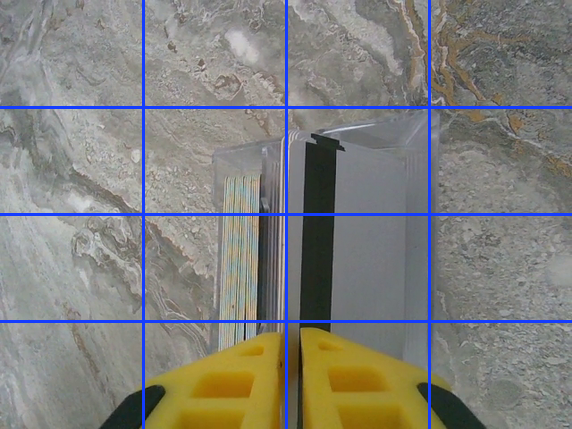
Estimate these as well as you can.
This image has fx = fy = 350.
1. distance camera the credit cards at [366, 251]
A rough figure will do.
4 inches
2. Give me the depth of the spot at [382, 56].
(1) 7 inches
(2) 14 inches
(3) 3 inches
1
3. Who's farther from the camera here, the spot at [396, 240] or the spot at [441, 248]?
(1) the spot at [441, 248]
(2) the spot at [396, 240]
1
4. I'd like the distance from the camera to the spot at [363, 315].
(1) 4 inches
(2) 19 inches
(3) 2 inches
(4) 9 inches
1
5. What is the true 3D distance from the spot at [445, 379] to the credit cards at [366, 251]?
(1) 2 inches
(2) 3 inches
2
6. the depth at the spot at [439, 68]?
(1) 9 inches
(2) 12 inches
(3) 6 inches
3
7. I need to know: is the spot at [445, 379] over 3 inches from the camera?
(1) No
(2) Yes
2
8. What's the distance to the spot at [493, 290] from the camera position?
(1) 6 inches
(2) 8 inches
1
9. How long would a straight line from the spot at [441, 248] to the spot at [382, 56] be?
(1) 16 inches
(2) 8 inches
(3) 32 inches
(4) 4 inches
4
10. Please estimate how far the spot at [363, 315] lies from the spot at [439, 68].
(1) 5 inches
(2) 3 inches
1
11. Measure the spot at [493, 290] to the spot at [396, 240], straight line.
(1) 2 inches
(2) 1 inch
1
